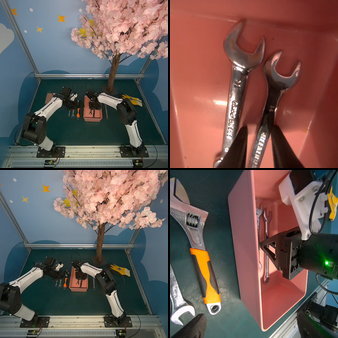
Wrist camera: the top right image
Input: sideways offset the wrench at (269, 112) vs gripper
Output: 1.1 centimeters right
